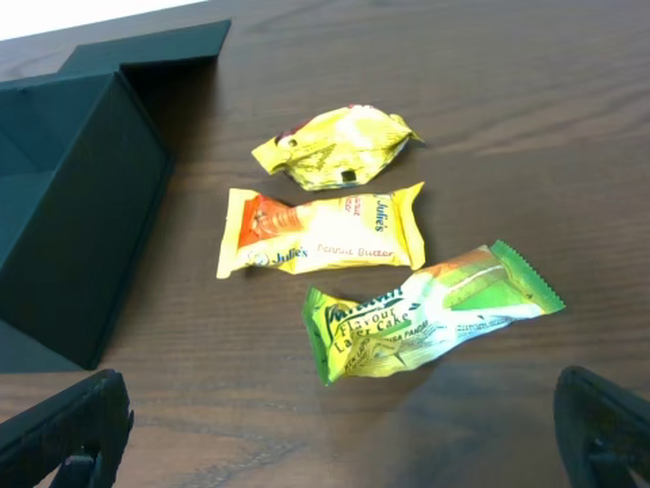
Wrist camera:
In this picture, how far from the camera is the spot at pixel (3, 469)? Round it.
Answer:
~7 centimeters.
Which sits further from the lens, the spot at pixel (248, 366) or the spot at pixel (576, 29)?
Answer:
The spot at pixel (576, 29).
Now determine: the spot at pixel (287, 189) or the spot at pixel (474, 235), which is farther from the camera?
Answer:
The spot at pixel (287, 189).
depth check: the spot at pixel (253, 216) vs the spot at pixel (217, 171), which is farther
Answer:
The spot at pixel (217, 171).
